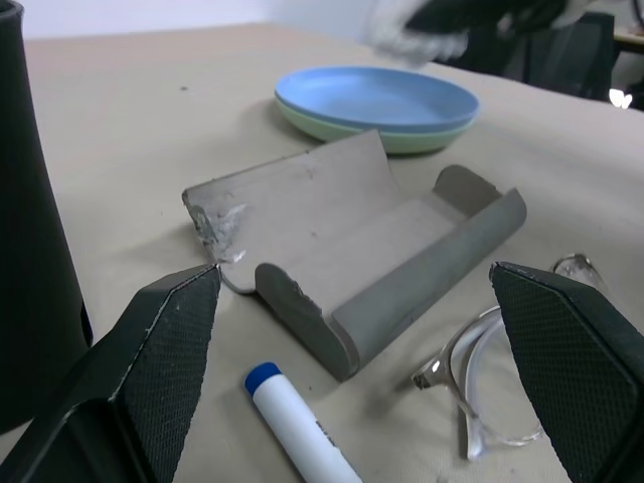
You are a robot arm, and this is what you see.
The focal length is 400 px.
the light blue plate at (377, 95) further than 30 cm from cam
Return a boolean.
True

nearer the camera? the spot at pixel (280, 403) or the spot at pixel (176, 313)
The spot at pixel (176, 313).

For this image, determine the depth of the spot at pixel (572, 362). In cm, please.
7.0 cm.

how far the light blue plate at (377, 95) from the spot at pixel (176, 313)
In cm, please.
41.6 cm.

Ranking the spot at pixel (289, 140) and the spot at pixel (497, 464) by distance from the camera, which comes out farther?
The spot at pixel (289, 140).

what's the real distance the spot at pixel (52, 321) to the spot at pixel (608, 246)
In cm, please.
28.9 cm.

